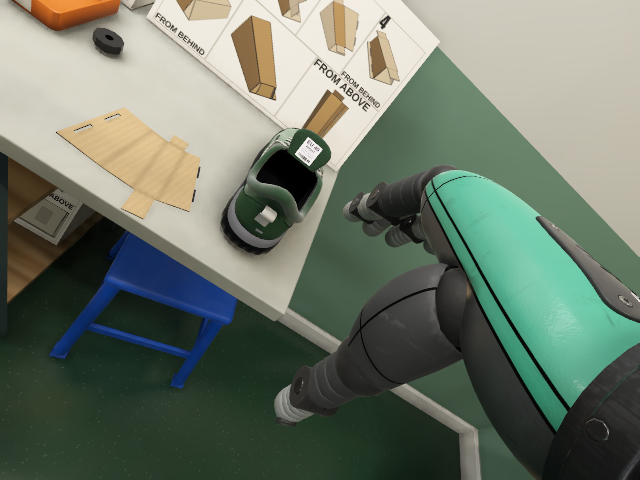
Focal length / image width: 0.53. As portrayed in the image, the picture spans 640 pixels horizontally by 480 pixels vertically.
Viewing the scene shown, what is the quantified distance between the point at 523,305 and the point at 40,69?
567mm

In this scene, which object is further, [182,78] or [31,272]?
[31,272]

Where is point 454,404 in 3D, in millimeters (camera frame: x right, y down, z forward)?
(623, 762, 1617)

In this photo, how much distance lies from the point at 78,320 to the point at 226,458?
626 millimetres

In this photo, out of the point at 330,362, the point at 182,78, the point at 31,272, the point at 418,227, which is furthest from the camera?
the point at 31,272

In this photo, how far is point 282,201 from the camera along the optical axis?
38.1 centimetres

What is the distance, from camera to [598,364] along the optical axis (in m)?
0.063

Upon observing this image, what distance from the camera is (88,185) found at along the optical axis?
39.0 centimetres

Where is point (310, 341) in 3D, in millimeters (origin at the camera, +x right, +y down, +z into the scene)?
(-41, 441, 1517)

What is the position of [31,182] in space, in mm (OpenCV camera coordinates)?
(-570, -114, 690)

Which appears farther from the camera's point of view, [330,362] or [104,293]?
[104,293]

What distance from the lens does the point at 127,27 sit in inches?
21.91

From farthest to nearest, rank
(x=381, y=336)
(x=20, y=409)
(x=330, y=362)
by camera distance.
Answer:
(x=20, y=409) → (x=330, y=362) → (x=381, y=336)

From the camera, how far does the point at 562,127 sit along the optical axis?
729mm

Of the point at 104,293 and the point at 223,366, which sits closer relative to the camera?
the point at 104,293

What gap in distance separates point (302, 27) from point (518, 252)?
0.654 metres

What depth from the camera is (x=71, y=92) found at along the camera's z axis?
1.432ft

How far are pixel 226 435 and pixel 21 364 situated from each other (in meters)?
0.612

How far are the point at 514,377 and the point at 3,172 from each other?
0.634 m

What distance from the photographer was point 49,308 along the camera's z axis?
3.357 ft

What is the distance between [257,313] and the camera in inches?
56.30

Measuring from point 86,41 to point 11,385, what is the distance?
35.25 inches

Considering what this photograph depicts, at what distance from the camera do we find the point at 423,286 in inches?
3.81
